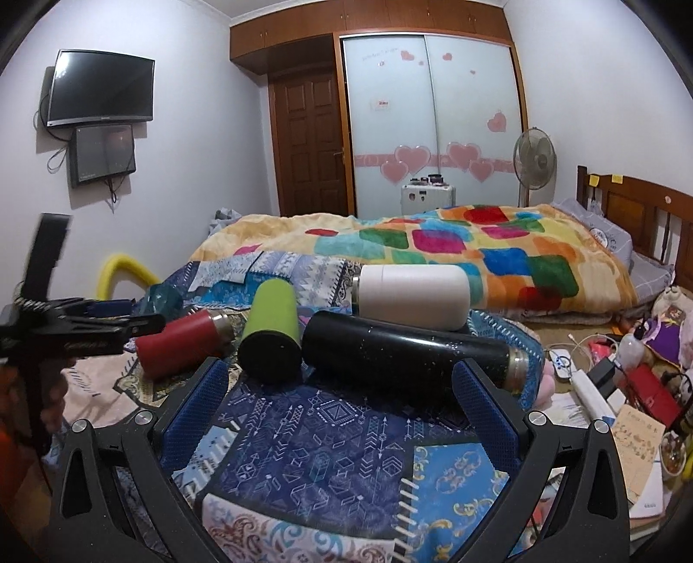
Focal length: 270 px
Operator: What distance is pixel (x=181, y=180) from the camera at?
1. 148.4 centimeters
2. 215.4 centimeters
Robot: 1
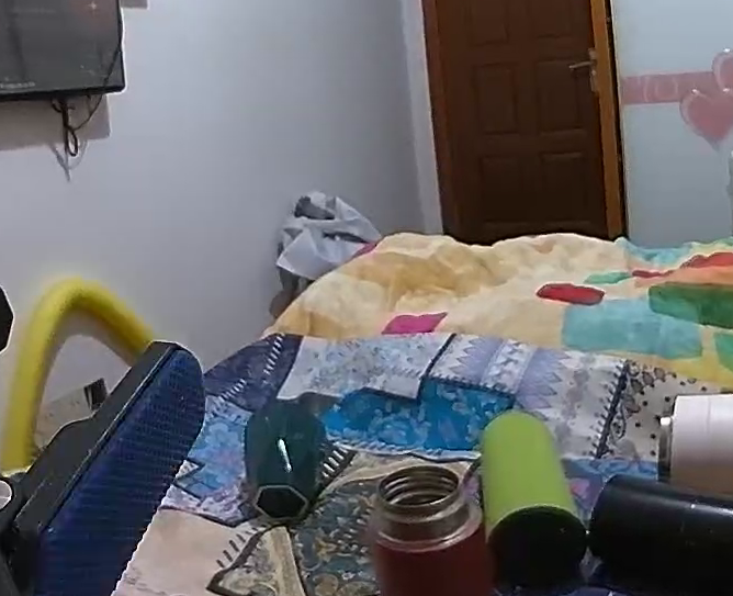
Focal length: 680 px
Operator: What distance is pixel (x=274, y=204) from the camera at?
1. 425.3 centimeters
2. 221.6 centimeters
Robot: 2
